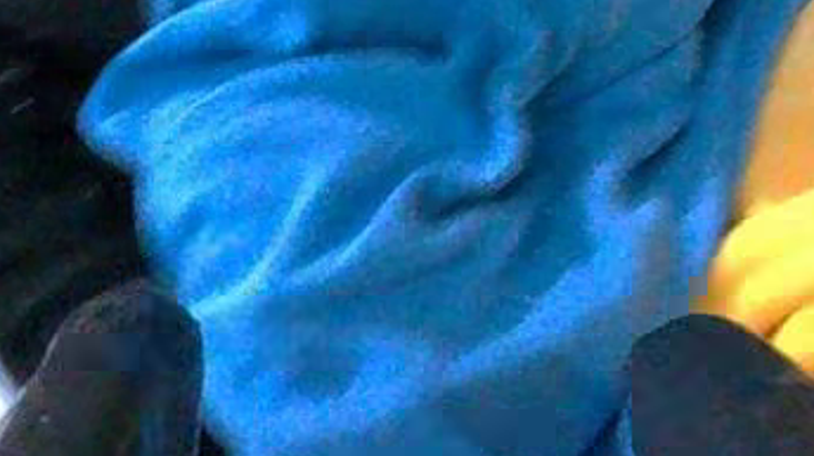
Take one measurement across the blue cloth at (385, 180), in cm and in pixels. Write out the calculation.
Real size ≈ 14.0 cm
Opposite edges: (96, 144), (725, 223)
Apparent size = √((725 - 96)² + (223 - 144)²) = 634 px
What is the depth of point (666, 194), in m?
0.192
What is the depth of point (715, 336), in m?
0.094
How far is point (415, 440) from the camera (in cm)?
17.1
